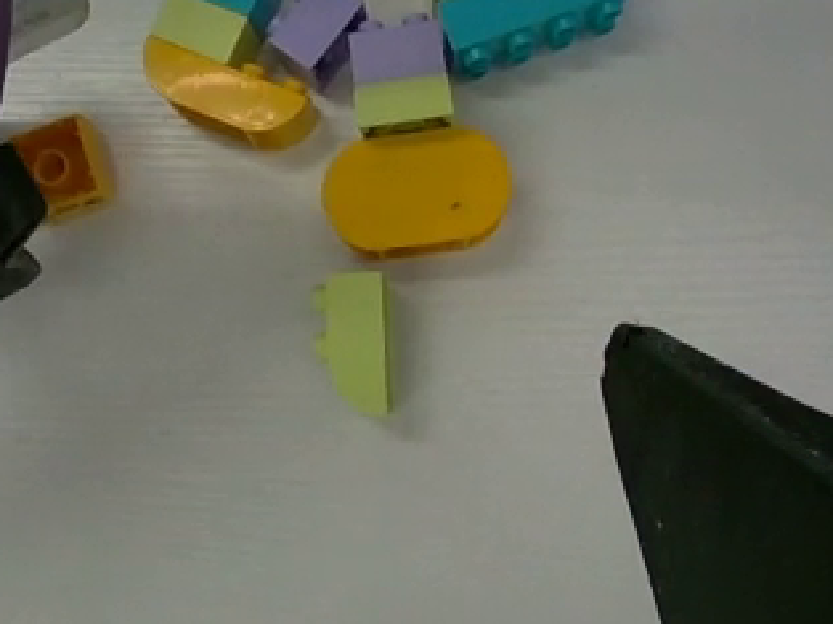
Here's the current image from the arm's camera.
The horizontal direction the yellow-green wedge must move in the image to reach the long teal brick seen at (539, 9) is right.
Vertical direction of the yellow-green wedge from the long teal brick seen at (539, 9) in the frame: down
